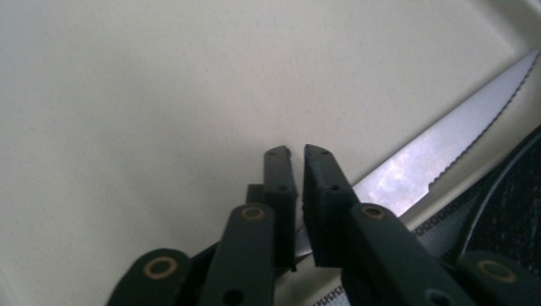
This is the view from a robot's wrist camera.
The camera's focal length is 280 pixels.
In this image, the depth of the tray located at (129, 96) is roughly 13.5 centimeters.
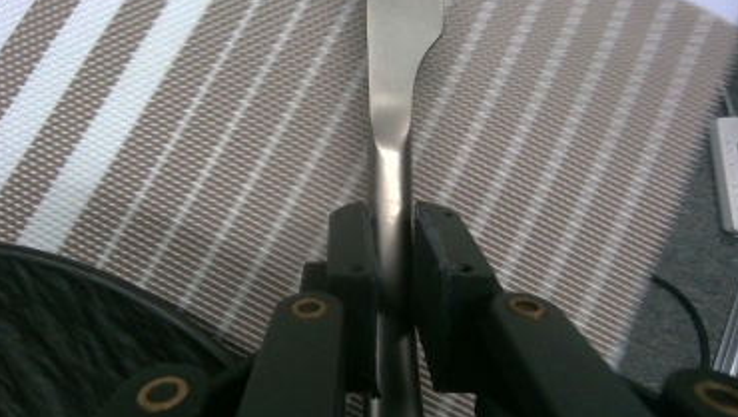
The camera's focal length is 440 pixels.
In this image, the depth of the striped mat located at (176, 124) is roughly 12.0 centimeters.
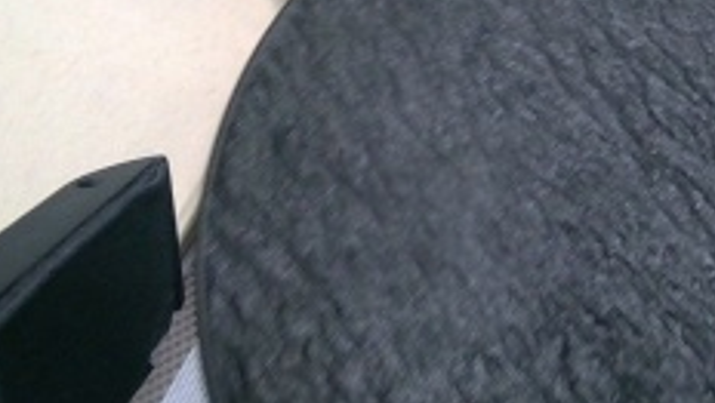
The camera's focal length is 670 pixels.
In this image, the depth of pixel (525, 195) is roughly 15.1 centimeters.
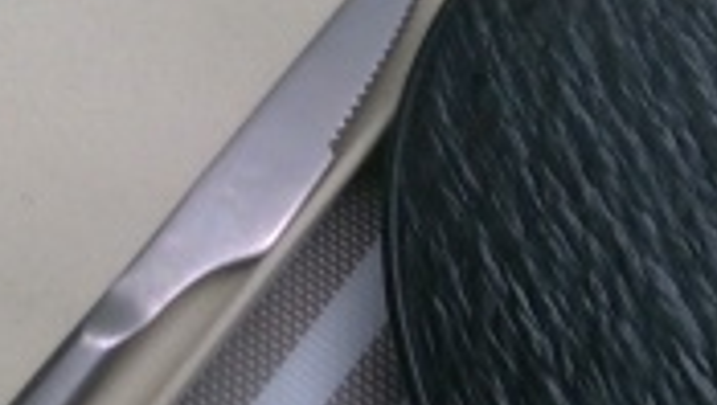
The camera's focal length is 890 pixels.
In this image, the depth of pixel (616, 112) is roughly 18.5 centimeters.
